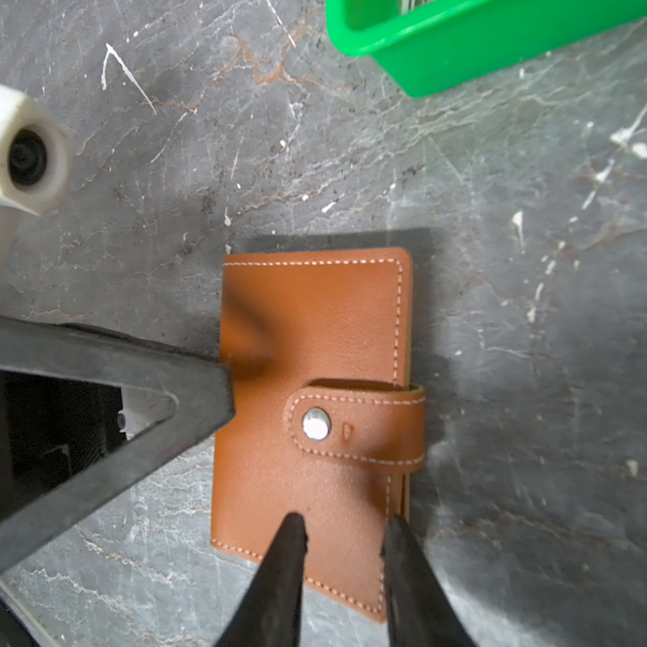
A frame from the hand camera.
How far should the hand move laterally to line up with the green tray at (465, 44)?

34 millimetres to the right to line up with the green tray at (465, 44).

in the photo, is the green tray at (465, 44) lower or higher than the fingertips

In the photo, the green tray at (465, 44) appears higher than the fingertips.

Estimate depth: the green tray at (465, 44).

The green tray at (465, 44) sits about 96 millimetres away.

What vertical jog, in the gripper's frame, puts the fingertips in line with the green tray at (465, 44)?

A correction of 107 millimetres up.

